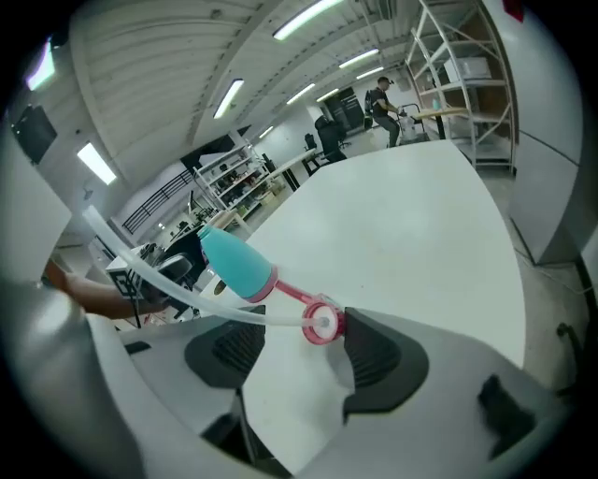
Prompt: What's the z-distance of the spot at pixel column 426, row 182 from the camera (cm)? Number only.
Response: 23.3

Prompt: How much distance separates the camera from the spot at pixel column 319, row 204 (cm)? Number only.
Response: 41.0

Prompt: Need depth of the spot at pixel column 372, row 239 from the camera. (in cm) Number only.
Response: 22.1

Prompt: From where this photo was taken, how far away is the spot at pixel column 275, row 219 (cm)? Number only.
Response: 49.2

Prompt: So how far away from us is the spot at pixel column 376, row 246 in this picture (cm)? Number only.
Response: 20.7

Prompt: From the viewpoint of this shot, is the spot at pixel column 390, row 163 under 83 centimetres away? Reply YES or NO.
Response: YES.

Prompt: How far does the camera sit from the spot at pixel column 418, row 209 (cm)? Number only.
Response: 20.5

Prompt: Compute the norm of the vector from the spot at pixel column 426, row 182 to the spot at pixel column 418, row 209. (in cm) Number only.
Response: 9.6

